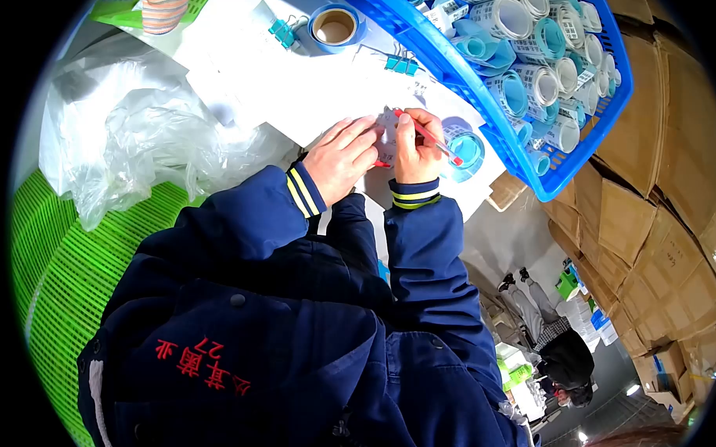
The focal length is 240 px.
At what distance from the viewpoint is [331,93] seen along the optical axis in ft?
0.941

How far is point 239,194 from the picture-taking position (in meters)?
0.254

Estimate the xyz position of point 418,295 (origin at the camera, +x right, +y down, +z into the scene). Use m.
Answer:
(0.082, 0.100, 0.312)

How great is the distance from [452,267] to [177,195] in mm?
912

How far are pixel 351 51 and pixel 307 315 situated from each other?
0.310m

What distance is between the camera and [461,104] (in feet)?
0.985

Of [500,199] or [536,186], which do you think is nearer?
[536,186]

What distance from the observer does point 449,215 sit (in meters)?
0.291

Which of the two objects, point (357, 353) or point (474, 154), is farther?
point (474, 154)

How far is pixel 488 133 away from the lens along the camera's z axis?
323mm

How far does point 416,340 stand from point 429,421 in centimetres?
9.3

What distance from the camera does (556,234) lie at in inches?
60.18

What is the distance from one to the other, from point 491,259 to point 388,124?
1804 millimetres

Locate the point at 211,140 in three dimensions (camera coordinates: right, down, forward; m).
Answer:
(-0.277, -0.158, 0.372)

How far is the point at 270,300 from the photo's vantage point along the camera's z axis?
0.200 meters

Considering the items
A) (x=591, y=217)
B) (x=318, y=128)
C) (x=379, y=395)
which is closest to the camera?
(x=379, y=395)

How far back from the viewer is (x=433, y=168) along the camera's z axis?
0.276 meters

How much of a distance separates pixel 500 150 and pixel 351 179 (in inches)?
10.64

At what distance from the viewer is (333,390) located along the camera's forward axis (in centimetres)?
12.7

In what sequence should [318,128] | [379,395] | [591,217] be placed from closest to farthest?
[379,395], [318,128], [591,217]

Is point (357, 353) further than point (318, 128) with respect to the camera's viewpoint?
No

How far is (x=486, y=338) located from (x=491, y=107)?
30.0 cm

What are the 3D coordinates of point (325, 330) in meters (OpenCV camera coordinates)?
(-0.028, 0.089, 0.185)
